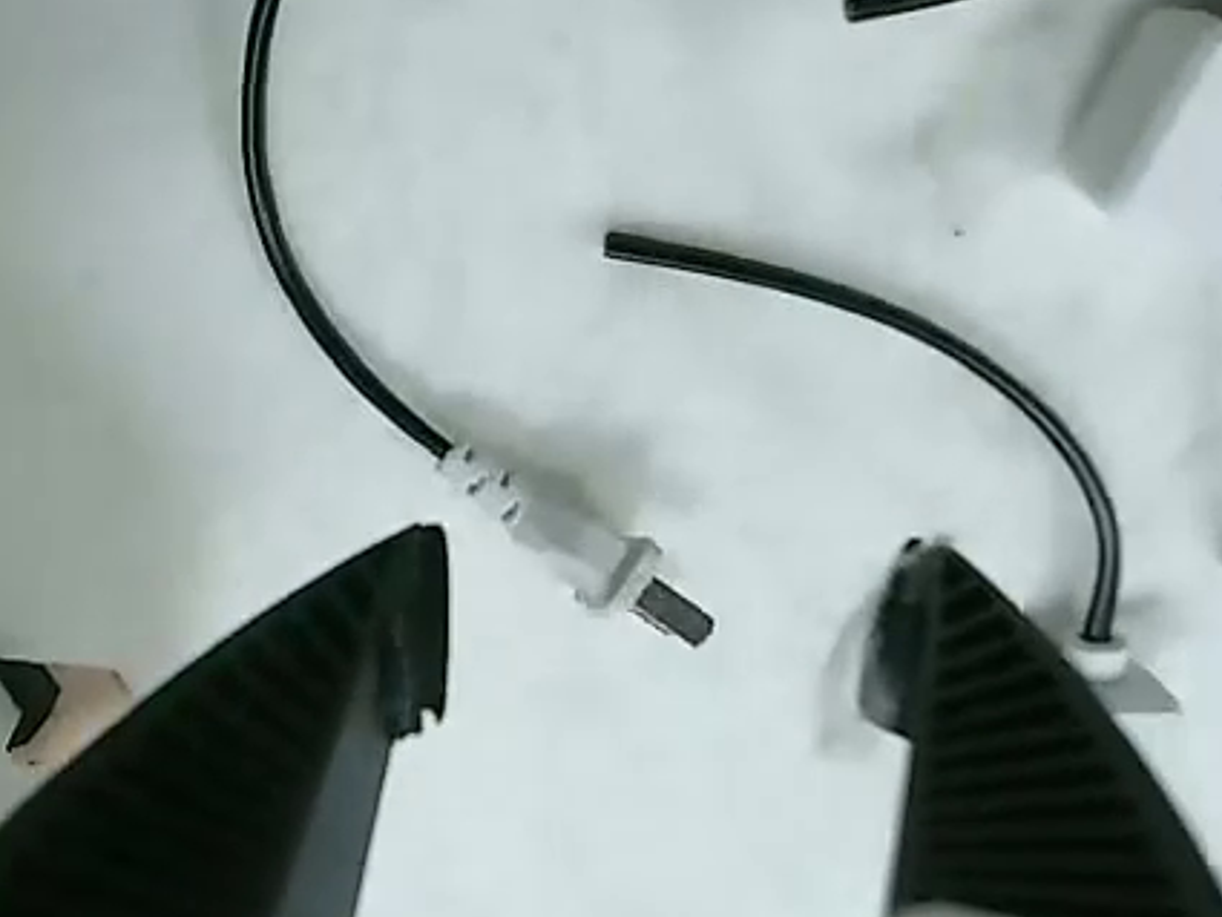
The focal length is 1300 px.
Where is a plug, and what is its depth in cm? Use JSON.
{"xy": [611, 570], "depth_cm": 22.3}
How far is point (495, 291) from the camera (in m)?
0.21
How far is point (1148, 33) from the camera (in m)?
0.19
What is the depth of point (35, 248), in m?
0.20
